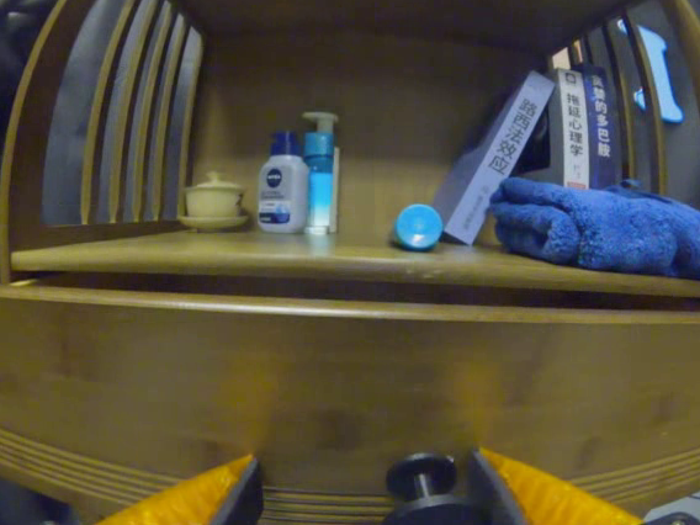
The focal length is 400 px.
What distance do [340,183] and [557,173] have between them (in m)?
0.281

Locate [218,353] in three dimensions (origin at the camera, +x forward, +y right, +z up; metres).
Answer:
(0.126, -0.044, -0.034)

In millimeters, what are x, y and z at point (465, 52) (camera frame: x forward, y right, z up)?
(537, 173, 386)

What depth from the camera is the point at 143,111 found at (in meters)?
0.372

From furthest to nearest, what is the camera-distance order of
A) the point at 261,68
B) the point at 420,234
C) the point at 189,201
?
the point at 261,68 → the point at 189,201 → the point at 420,234

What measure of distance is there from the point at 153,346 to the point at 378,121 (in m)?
0.501

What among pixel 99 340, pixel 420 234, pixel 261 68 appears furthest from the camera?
pixel 261 68

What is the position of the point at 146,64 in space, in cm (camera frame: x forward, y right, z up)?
(35.6, -22.5, 26.1)

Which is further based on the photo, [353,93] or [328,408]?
[353,93]

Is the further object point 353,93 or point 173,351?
point 353,93

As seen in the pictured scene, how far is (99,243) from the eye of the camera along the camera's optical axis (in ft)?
0.977

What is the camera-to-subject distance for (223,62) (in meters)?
0.520

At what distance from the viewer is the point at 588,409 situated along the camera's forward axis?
130 millimetres

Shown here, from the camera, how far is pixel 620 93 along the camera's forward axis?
348mm

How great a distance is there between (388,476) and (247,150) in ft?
1.685

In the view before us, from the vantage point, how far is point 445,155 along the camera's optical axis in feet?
1.792

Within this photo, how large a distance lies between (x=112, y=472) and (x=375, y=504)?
0.379 ft

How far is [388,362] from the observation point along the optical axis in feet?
0.416

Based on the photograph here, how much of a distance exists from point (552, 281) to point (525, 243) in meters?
0.083

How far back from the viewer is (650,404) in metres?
0.130

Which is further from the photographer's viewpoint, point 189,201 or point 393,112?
point 393,112

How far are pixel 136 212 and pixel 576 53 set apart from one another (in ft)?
2.045

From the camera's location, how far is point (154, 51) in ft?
1.191
